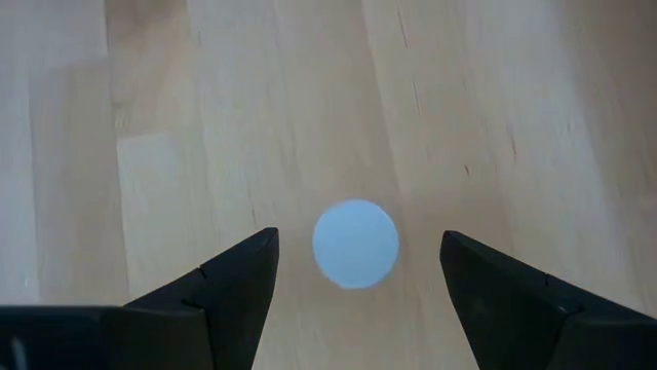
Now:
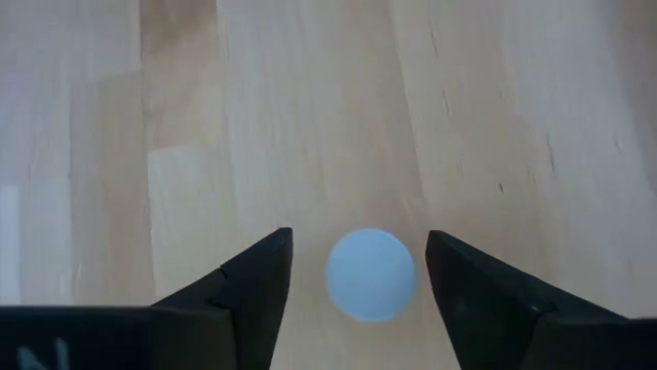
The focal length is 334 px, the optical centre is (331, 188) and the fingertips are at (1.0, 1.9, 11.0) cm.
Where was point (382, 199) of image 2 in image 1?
[358, 186]
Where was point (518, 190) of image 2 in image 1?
[484, 177]
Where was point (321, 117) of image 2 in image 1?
[295, 107]
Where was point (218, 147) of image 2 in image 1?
[190, 135]
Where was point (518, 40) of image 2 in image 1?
[481, 35]
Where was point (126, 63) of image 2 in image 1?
[91, 49]
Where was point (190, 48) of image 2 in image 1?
[159, 36]
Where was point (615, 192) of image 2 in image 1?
[568, 177]
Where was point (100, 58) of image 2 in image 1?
[62, 45]
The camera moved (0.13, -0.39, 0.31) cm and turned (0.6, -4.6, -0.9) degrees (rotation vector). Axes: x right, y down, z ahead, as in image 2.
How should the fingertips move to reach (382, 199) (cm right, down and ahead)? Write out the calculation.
In image 1: (358, 186)
Lens distortion: small
Without the rotation = (358, 186) rotated by (-0.6, 4.6, 0.9) degrees = (385, 190)
Shift in y = 190 - 199 = -9 px, too small to triangulate
Estimated depth ≈ 15.7 cm
Right of the camera = (x - centre x) * depth / focal length = (382 - 331) * 15.7 / 334 = 2.4 cm
Down from the camera = (y - centre y) * depth / focal length = (199 - 188) * 15.7 / 334 = 0.5 cm
Offset = (right, down, depth) - fingertips = (2.4, 0.5, 15.7) - (1.0, 1.9, 11.0) = (1.4, -1.4, 4.7) cm
Between the fingers? no
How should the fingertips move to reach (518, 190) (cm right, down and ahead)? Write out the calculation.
In image 1: (484, 177)
Lens distortion: small
Without the rotation = (484, 177) rotated by (-0.6, 4.6, 0.9) degrees = (518, 183)
Shift in y = 183 - 190 = -7 px, too small to triangulate
Estimated depth ≈ 14.8 cm
Right of the camera = (x - centre x) * depth / focal length = (518 - 331) * 14.8 / 334 = 8.3 cm
Down from the camera = (y - centre y) * depth / focal length = (190 - 188) * 14.8 / 334 = 0.1 cm
Offset = (right, down, depth) - fingertips = (8.3, 0.1, 14.8) - (1.0, 1.9, 11.0) = (7.3, -1.8, 3.8) cm
Between the fingers? no
